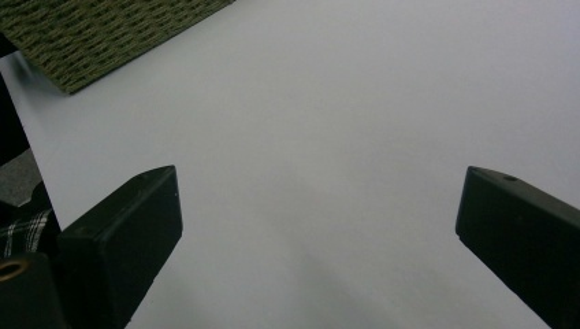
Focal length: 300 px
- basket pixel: [103, 34]
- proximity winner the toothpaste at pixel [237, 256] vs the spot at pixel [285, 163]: Not in this picture
